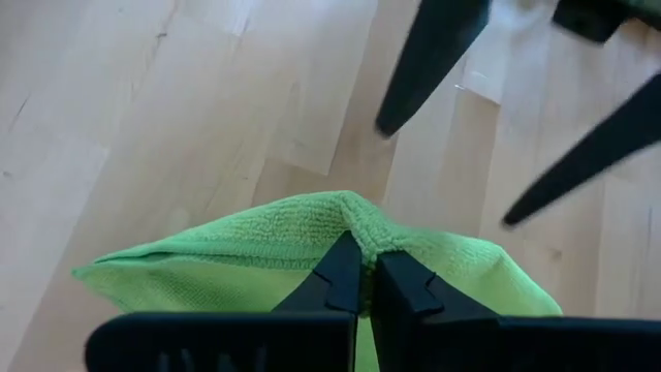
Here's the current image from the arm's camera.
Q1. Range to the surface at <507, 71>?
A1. Approximately 320 mm.

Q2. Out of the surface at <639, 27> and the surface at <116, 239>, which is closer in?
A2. the surface at <116, 239>

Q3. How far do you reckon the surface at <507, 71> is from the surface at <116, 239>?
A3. It's about 354 mm.

